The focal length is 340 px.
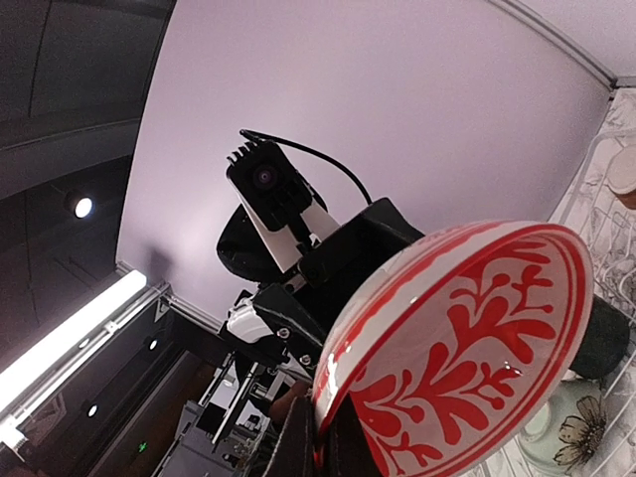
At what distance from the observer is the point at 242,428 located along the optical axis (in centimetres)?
319.7

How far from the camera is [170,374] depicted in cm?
472.8

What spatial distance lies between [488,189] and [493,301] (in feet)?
1.915

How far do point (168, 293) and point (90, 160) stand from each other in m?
2.238

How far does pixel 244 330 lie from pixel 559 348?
458mm

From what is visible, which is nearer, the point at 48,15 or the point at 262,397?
the point at 262,397

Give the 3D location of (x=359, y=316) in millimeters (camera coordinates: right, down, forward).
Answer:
(12, 19, 80)

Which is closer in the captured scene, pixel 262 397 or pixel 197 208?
pixel 197 208

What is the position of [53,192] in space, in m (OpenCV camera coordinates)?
(-2.304, -0.391, 2.458)

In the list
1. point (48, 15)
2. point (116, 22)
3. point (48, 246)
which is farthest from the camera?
point (48, 246)

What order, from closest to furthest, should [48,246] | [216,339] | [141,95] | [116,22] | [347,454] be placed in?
1. [347,454]
2. [216,339]
3. [116,22]
4. [48,246]
5. [141,95]

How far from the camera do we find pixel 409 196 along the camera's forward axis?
67.2 cm

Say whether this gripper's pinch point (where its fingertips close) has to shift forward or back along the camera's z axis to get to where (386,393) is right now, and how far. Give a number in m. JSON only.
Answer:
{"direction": "forward", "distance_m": 0.031}

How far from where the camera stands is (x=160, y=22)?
2.611 meters

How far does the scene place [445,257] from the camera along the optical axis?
75 mm

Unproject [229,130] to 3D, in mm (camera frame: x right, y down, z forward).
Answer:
(-178, -231, 716)

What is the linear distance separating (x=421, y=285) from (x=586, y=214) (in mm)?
571

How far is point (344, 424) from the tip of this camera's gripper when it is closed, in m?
0.022

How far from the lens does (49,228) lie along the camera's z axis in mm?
2560

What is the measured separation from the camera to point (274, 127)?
0.690 meters

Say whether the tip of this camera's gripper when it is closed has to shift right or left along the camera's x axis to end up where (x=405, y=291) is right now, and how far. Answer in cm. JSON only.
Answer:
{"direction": "right", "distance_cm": 1.9}

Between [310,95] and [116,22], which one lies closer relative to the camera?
[310,95]

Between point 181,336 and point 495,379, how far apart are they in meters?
1.051

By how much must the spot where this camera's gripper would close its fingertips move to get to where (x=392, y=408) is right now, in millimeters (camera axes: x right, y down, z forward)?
(31, 19, 30)

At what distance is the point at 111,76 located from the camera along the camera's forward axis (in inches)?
96.33

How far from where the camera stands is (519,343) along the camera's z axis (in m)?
0.126

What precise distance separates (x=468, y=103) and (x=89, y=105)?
297.9 centimetres
